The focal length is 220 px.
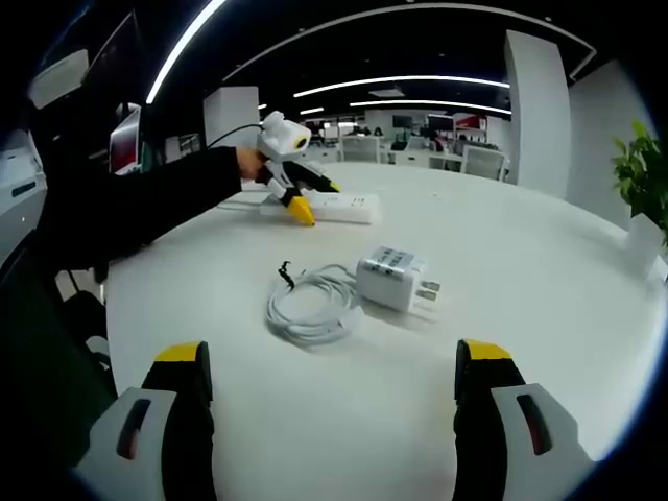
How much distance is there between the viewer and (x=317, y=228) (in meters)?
0.350

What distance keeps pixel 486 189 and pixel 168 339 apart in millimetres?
820

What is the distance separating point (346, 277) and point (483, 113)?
5739mm

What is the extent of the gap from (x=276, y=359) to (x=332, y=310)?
0.061 m

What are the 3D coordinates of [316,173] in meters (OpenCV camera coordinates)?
(-0.032, -0.154, 0.429)

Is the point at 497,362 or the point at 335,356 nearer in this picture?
the point at 497,362

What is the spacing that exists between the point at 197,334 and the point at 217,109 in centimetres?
523.4

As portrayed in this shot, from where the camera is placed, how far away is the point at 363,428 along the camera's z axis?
8.5 centimetres

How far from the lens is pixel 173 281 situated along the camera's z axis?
21.0 cm

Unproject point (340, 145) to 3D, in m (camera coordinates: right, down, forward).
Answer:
(0.092, -1.206, 2.355)

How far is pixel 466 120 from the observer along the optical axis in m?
3.784

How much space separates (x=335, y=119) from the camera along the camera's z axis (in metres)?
4.904

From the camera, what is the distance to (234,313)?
6.69 inches

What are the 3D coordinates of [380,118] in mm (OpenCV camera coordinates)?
(1165, -3222, 4640)

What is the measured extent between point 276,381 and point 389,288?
0.103m

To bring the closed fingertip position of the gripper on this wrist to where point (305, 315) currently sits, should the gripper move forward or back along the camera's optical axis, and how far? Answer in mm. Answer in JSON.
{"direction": "forward", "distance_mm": 40}

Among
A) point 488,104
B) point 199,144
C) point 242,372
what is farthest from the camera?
point 199,144

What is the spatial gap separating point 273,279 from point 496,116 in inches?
231.28

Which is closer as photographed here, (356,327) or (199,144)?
(356,327)

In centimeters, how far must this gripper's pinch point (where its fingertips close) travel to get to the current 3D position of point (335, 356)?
1.8

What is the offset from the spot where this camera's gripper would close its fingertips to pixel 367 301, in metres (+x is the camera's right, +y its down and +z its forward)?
(0.019, -0.012, 0.056)

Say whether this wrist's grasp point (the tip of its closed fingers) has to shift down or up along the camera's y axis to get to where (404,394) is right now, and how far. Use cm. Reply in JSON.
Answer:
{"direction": "down", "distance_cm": 2.7}

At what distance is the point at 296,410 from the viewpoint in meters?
0.096

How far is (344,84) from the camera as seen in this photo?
3846 millimetres

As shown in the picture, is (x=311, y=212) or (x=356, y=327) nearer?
(x=356, y=327)

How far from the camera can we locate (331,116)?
4889 millimetres

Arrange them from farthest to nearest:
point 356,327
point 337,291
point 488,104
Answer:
point 488,104
point 337,291
point 356,327
